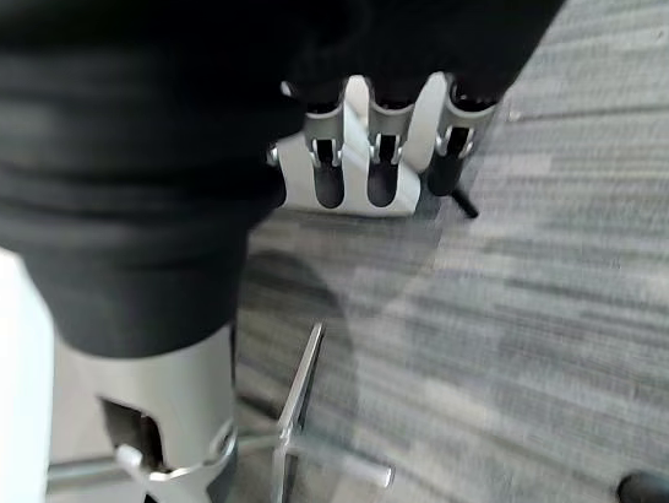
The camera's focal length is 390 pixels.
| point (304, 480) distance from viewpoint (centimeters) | 76.2 |
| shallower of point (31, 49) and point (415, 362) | point (31, 49) |
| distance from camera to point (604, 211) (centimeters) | 60.5 |
